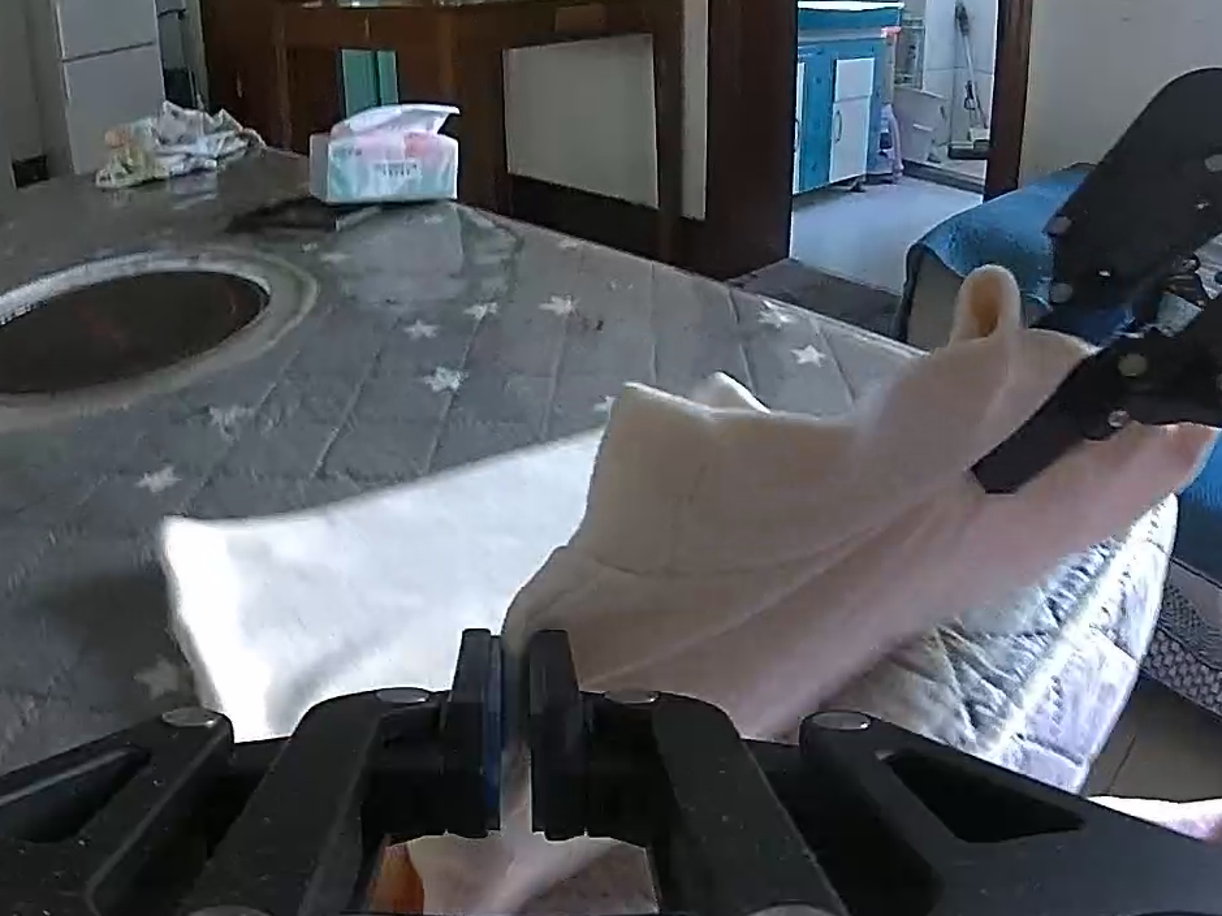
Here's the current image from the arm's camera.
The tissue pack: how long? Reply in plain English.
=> I'd put the tissue pack at 130 mm.
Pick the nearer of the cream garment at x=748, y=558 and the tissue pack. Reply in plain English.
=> That would be the cream garment.
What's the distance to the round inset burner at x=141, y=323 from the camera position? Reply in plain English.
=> Close to 647 mm.
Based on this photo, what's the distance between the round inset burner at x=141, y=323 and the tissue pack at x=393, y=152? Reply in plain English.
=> Somewhere around 283 mm.
